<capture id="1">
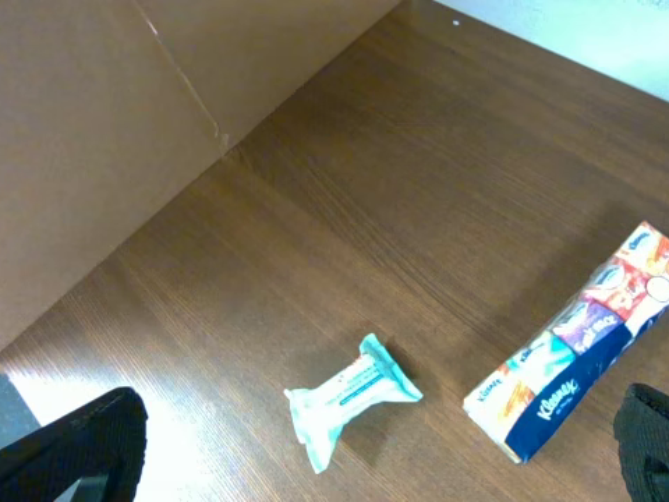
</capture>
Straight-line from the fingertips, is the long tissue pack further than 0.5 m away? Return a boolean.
false

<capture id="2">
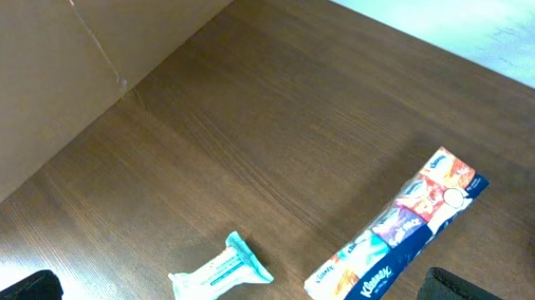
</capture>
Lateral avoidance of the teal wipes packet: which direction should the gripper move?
right

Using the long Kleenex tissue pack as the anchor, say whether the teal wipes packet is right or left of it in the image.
left

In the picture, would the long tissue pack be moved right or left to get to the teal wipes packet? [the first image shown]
left

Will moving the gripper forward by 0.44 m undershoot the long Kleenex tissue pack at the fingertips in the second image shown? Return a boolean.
false

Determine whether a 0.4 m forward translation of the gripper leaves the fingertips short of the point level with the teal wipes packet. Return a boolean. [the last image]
false

